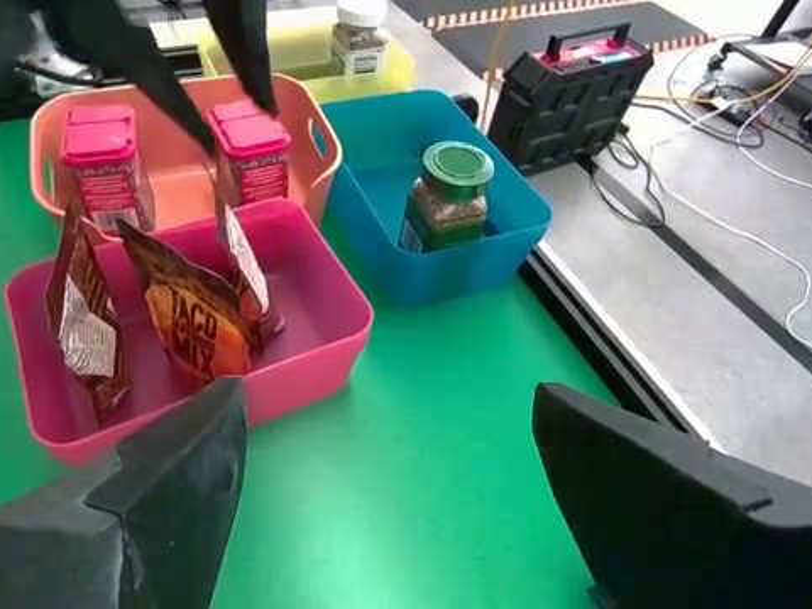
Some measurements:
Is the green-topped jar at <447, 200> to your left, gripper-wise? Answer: no
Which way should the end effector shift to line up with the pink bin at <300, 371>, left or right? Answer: left
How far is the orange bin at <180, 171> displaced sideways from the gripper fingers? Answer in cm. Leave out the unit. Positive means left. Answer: 15.5
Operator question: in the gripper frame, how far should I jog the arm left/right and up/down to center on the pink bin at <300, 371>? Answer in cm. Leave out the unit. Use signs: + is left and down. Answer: 3.5, 8.6
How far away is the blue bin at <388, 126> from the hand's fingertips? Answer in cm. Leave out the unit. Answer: 43.2
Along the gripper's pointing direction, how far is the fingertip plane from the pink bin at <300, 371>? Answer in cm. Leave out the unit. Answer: 18.0
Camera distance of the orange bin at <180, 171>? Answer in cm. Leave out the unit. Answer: 48.3
